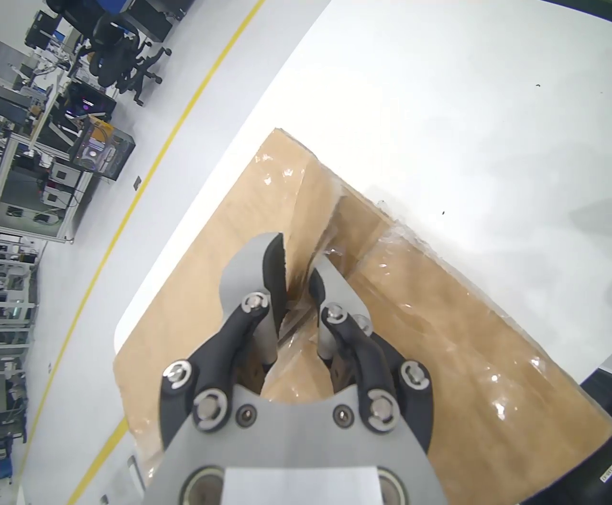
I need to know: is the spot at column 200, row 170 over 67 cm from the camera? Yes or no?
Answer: Yes
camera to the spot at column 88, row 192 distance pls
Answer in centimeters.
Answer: Roughly 271.5 cm
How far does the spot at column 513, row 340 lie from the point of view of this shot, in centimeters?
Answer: Roughly 9.2 cm
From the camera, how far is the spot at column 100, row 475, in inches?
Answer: Roughly 63.3 in
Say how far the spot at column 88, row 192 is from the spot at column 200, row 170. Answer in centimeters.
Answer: Roughly 225.9 cm
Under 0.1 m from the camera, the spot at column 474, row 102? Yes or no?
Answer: No
